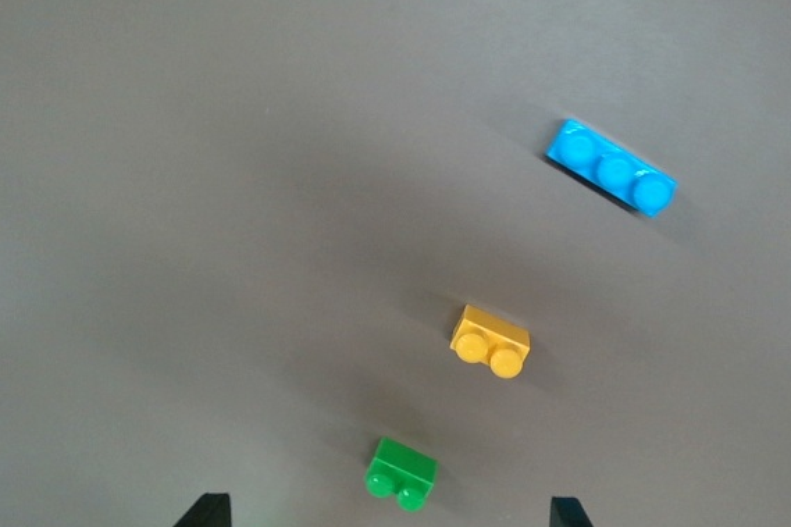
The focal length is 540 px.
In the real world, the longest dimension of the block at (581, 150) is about 9 cm.
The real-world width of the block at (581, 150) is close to 3 cm.
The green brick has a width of 6 cm.
